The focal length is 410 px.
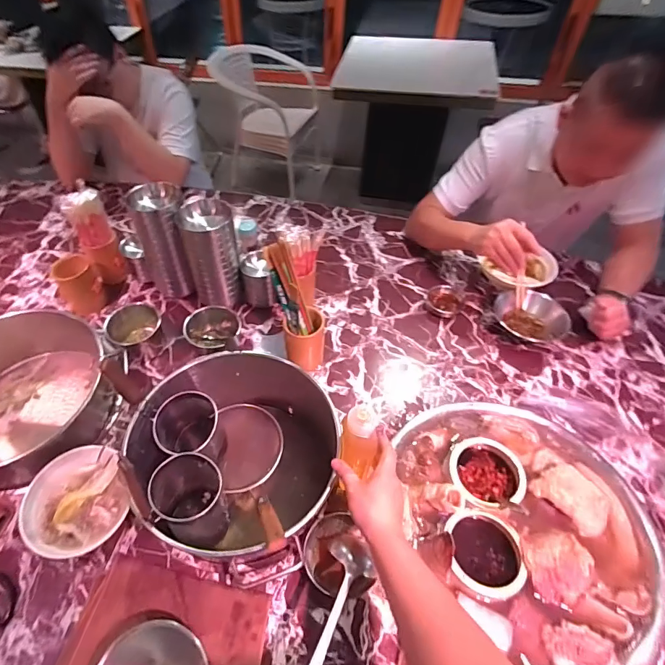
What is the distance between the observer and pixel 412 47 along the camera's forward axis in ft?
7.597

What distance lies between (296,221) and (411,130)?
1.527 meters

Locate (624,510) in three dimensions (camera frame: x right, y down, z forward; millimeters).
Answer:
(480, 297, 734)

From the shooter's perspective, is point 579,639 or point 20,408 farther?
point 20,408

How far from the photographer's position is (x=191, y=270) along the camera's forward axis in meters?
0.929

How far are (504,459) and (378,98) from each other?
6.940 feet

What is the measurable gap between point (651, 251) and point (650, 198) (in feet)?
0.405

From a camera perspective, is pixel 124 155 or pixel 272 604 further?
pixel 124 155

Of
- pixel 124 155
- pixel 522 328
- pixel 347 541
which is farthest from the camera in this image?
pixel 124 155

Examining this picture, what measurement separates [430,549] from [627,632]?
27.9 centimetres

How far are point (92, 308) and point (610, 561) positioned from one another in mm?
1178

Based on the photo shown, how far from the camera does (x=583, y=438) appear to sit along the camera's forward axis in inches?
32.37

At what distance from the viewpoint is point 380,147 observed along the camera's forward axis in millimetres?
2464

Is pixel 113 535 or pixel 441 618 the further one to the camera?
pixel 113 535

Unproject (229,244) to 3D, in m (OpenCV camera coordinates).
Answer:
(-0.228, -0.190, 0.875)

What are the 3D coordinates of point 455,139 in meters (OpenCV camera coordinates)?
(0.676, -1.087, 2.424)

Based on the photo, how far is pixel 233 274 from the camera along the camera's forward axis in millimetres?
926

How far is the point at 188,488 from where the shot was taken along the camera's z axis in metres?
0.738

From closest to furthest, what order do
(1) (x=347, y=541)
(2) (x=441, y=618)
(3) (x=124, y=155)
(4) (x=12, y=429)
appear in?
1. (2) (x=441, y=618)
2. (1) (x=347, y=541)
3. (4) (x=12, y=429)
4. (3) (x=124, y=155)

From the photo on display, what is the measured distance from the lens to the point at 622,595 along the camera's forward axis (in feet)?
2.160

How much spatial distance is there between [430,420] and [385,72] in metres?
2.095

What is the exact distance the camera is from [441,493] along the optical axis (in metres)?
0.705

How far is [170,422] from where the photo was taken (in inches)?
30.43
